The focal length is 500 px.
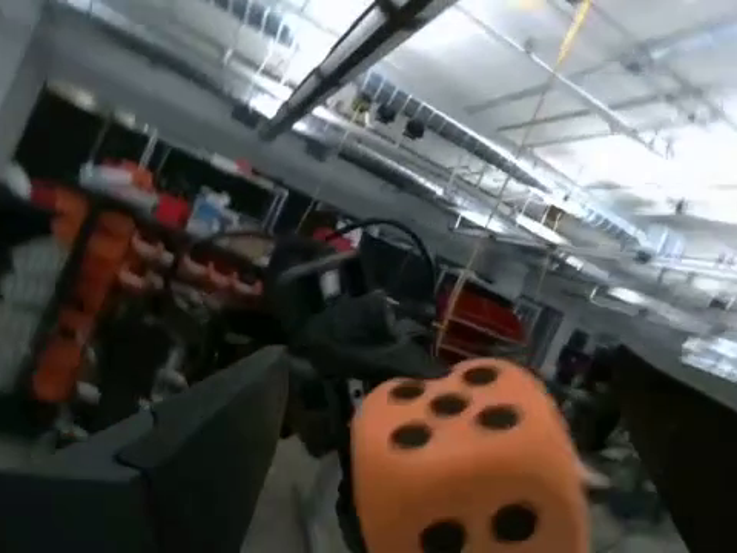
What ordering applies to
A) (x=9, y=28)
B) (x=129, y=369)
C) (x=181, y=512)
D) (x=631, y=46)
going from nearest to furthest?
(x=181, y=512) < (x=129, y=369) < (x=631, y=46) < (x=9, y=28)

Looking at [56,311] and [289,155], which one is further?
[289,155]

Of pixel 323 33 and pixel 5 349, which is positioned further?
pixel 323 33

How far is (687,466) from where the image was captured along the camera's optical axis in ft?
0.257

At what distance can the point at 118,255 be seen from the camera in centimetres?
217.3

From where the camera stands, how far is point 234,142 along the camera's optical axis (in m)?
4.697

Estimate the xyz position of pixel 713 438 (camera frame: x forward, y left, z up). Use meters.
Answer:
(0.072, -0.053, -0.025)

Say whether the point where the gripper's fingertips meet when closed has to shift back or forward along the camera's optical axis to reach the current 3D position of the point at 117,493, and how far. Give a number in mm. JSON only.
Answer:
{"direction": "back", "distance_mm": 54}

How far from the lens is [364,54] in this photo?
2.457m

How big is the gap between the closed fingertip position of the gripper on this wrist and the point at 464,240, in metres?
5.154

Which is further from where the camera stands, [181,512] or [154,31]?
[154,31]

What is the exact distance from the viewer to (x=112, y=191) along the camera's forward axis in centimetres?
231.9

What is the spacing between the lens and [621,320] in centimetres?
490.1

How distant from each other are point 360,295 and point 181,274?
2.034 metres

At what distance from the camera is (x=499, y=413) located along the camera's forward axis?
10.1cm

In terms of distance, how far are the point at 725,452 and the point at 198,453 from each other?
7.7 cm

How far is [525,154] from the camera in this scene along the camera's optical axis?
481.0cm

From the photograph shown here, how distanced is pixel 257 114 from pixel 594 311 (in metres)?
3.891

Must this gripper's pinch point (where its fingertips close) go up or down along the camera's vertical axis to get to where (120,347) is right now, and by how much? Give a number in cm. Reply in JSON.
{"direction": "down", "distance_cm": 6.6}

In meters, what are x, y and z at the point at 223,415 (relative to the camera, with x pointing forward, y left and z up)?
(0.077, 0.022, -0.021)

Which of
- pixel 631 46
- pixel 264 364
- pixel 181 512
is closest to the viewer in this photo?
pixel 181 512

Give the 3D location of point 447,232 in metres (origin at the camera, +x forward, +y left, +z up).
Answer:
(5.135, -0.831, 0.456)

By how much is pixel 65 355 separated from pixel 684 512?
8.784 feet

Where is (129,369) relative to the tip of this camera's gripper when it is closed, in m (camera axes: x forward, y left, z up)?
(0.487, 0.296, -0.089)

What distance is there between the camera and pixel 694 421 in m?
0.076

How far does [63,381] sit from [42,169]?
2238 millimetres

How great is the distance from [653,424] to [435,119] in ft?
16.127
